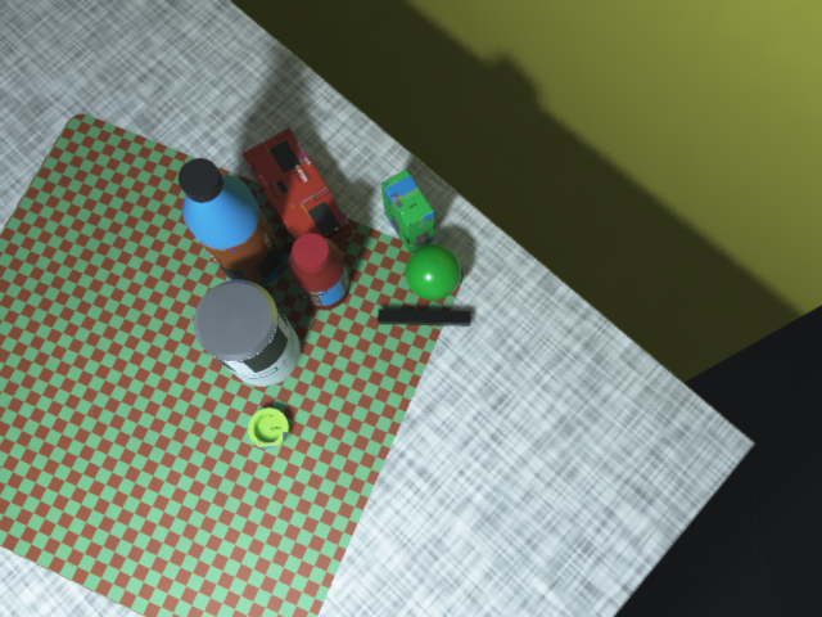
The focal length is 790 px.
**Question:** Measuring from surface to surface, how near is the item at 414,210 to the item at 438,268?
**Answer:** 0.9 cm

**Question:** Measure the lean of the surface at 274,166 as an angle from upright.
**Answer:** 90 deg

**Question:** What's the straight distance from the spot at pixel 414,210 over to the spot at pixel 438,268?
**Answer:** 5.5 cm

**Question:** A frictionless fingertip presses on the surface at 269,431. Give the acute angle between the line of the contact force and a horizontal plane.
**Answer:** 90 deg

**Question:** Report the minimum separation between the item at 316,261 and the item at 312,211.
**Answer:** 0.6 cm

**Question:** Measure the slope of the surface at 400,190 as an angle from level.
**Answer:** 0 deg

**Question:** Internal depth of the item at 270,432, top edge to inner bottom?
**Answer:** 1.2 cm

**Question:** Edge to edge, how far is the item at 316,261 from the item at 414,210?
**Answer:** 6.1 cm

